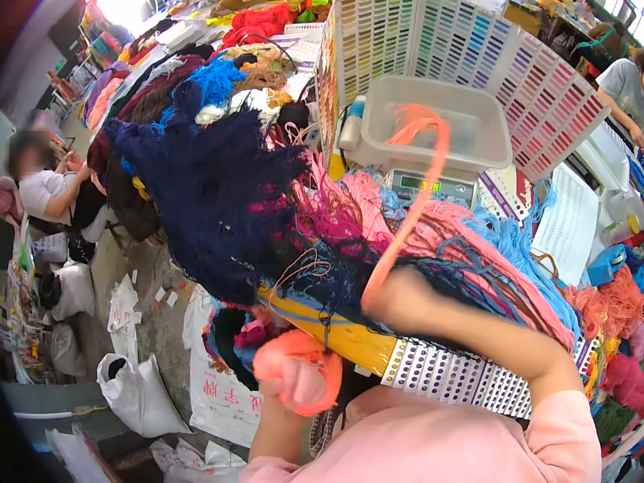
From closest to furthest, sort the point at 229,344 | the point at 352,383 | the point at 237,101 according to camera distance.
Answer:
the point at 237,101 < the point at 352,383 < the point at 229,344

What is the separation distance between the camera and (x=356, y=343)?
0.435 meters

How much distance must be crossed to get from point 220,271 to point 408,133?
447 millimetres

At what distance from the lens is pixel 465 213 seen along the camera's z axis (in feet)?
1.359

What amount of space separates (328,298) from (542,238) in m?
0.482

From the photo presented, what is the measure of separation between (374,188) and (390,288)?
0.206 m

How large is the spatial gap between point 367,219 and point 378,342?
23.0 centimetres

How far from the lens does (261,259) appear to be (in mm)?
442

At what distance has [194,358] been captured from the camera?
1053 mm

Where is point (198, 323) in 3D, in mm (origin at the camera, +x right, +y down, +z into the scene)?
(-634, 416, 1100)

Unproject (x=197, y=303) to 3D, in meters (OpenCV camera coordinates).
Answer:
(-0.642, 0.316, 1.130)

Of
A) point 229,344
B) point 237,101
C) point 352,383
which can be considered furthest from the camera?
point 229,344

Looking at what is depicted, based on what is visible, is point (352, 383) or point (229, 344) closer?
point (352, 383)

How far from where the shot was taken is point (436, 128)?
0.428m

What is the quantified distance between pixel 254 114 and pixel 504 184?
1.755 ft

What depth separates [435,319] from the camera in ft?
0.950

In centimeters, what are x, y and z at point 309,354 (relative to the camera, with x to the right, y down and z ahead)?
(-2.2, 17.8, 36.1)

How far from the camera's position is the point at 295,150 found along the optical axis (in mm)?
430

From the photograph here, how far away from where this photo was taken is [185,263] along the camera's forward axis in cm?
41.1

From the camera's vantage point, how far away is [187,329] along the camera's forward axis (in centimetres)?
110.5

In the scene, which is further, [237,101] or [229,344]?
[229,344]

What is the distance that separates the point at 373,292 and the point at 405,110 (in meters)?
0.379
